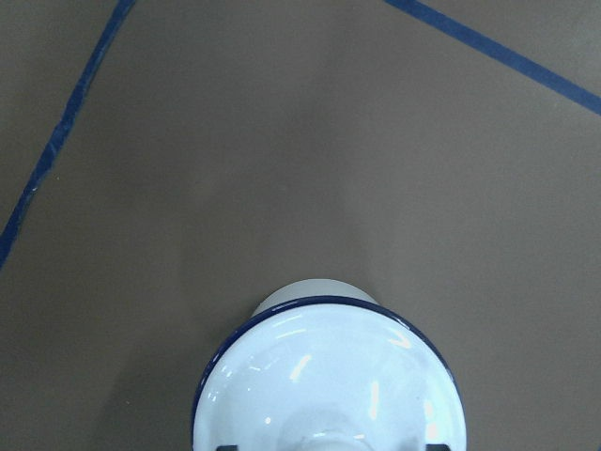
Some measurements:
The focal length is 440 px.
The Euclidean distance from the surface at [117, 49] to the surface at [105, 259] measures 0.132 m.
Relative to the camera, the surface at [117, 49] sits at a depth of 0.271 m.
In camera coordinates, the surface at [362, 195] has a depth of 0.270 m.
